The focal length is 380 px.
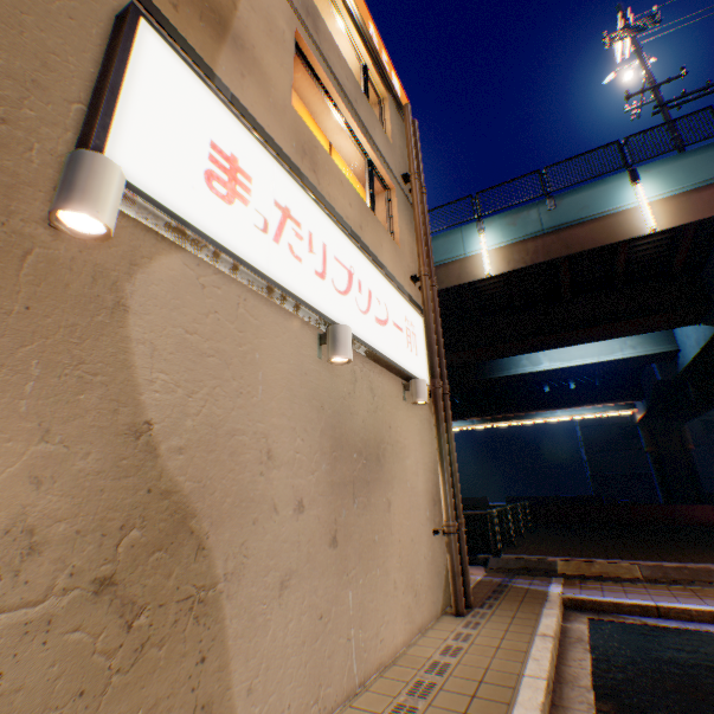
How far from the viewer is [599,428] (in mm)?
45910

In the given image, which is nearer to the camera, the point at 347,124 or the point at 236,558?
the point at 236,558

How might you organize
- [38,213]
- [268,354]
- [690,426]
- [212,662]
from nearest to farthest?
1. [38,213]
2. [212,662]
3. [268,354]
4. [690,426]

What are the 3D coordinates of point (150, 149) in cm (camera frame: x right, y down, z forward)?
(-142, -143, 257)

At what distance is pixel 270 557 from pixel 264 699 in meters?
0.95

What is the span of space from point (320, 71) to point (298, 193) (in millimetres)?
3417

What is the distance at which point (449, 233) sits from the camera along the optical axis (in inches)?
609

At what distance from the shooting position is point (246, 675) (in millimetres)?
2793

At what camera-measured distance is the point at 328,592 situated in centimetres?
381

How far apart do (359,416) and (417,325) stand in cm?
293

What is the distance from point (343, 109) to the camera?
677 cm

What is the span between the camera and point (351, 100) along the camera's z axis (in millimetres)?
7096

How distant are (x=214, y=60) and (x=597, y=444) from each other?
174 feet

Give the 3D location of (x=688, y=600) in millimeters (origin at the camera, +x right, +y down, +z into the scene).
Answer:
(5709, 4196, 6690)

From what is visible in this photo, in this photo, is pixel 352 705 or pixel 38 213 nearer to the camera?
pixel 38 213

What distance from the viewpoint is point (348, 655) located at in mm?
3912

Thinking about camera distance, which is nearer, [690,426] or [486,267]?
[486,267]

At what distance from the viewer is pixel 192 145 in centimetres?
292

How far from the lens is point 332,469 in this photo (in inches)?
168

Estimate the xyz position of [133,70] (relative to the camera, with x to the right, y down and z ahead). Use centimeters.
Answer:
(-155, -198, 255)

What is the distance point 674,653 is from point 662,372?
69.6 ft

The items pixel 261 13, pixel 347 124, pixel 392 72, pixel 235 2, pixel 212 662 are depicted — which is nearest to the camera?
pixel 212 662

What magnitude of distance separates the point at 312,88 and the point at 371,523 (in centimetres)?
695
